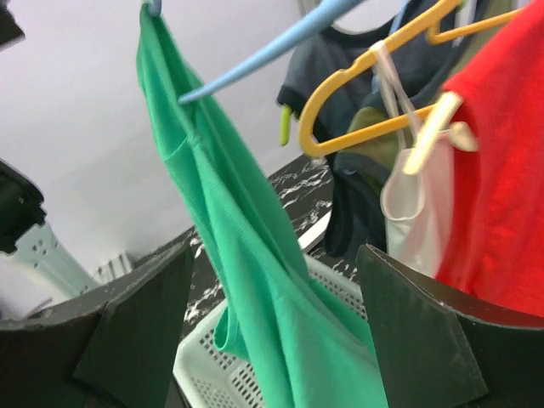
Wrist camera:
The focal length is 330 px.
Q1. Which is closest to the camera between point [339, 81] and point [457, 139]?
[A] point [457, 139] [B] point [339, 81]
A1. [A] point [457, 139]

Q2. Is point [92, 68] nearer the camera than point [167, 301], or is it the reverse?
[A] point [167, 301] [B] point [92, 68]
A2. [A] point [167, 301]

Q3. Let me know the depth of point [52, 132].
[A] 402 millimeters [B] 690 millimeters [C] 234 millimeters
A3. [B] 690 millimeters

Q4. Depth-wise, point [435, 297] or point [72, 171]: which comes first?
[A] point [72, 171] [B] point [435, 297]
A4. [B] point [435, 297]

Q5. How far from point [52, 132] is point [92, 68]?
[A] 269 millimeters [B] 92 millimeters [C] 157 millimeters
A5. [C] 157 millimeters

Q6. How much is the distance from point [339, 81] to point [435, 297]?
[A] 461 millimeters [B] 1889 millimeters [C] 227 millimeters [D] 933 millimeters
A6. [C] 227 millimeters

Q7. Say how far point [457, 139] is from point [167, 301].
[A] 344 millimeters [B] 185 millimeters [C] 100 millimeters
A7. [B] 185 millimeters

